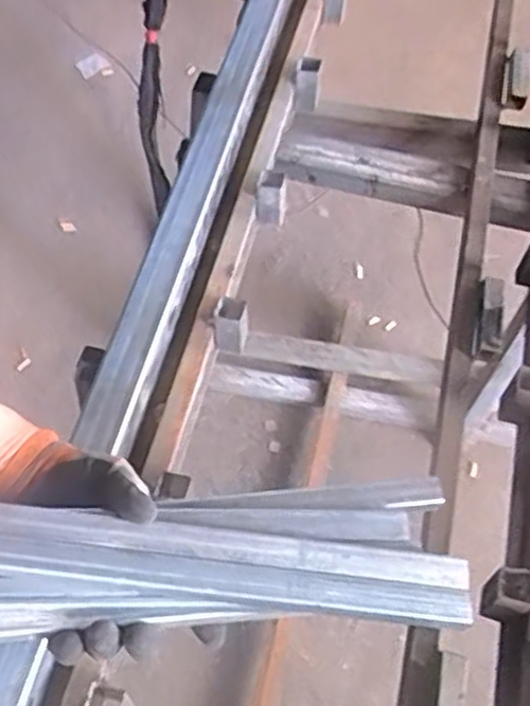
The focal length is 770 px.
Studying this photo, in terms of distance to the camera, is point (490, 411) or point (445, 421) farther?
point (490, 411)

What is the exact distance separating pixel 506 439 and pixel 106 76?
1482mm

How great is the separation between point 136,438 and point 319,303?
121.8 centimetres

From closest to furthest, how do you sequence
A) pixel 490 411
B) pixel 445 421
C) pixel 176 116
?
pixel 445 421 < pixel 490 411 < pixel 176 116

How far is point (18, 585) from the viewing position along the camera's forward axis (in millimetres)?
450

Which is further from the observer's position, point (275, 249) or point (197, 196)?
point (275, 249)

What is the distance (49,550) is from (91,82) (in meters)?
2.025

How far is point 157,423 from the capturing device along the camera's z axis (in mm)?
671

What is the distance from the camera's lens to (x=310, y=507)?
51.8 centimetres

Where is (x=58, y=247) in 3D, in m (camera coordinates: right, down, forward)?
(-0.512, -0.261, 1.857)

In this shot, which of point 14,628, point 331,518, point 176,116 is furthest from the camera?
point 176,116

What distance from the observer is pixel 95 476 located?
0.500m

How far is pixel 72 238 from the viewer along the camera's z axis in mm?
1856

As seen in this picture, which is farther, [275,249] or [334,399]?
[275,249]

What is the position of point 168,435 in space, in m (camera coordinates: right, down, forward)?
(-0.085, 0.072, 0.660)

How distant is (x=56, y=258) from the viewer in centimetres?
181.9

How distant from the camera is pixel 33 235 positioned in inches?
75.03

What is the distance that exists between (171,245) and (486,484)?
1.130m

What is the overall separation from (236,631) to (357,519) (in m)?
0.939

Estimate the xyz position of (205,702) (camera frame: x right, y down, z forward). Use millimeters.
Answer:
(-106, 601, 1316)

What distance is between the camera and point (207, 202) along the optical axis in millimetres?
758

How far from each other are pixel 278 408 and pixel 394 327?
1.244 feet

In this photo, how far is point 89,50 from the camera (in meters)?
2.272
